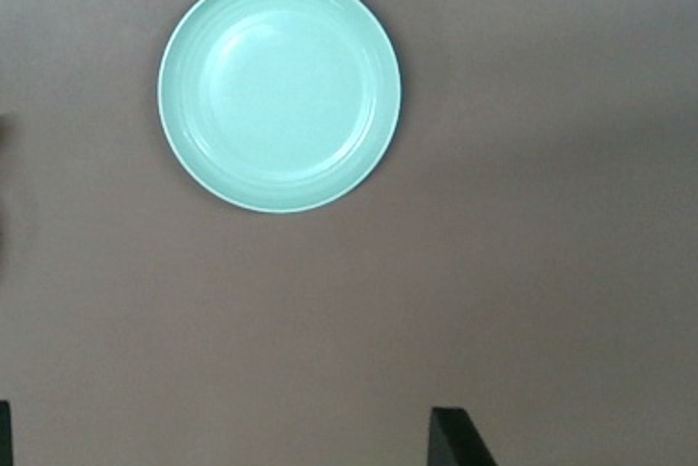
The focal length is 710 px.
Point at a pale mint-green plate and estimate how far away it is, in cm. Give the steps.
Position in the image: (278, 79)
Edge pixels: (159, 91), (399, 91)
Size in pixels = 399 - 159 = 240 px
Physical size ~ 19.8 cm
Depth = focal length * physical size / size in pixels = 710 * 19.8 / 240 = 58.6 cm
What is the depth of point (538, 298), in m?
0.645
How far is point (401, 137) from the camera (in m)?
0.614
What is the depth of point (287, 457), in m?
0.694
